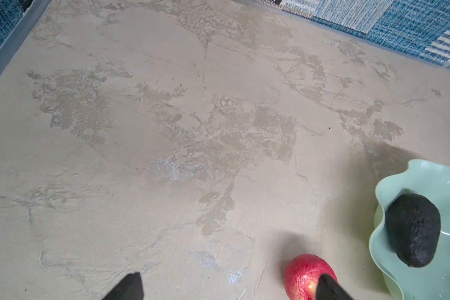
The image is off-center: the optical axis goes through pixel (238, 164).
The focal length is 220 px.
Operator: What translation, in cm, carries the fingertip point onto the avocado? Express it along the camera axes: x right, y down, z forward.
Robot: [24.4, 2.0, 19.8]
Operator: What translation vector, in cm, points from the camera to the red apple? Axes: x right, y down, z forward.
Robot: [8.5, 11.2, 24.5]
